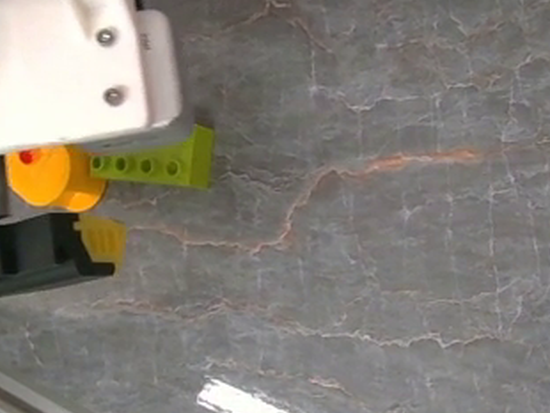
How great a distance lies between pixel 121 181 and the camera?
0.40 meters

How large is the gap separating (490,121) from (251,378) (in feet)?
0.56

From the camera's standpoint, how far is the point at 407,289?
319 mm

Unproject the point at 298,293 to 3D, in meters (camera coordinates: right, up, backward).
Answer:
(0.012, -0.043, -0.343)

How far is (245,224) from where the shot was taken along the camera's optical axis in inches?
14.12

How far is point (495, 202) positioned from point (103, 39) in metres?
0.18

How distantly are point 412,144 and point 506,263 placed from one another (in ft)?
0.23

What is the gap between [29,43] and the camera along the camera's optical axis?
227 mm

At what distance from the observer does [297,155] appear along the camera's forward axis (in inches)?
13.74

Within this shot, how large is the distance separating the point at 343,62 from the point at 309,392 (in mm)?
163

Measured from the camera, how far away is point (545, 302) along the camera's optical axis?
0.29 metres

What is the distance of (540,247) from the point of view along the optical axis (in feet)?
0.97

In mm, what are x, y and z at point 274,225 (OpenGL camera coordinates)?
(0, -10, -352)

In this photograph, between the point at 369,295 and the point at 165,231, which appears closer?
the point at 369,295

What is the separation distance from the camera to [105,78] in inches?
8.78

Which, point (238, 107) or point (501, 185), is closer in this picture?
point (501, 185)

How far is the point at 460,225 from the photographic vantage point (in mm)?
311

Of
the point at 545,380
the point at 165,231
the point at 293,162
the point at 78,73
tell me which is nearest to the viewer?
the point at 78,73

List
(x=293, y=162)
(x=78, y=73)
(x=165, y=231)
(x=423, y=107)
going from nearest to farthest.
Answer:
(x=78, y=73) → (x=423, y=107) → (x=293, y=162) → (x=165, y=231)

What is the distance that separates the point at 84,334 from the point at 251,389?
110mm

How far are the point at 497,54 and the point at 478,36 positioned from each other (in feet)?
0.04

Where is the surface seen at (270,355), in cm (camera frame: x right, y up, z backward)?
(-0.2, -7.5, -34.7)
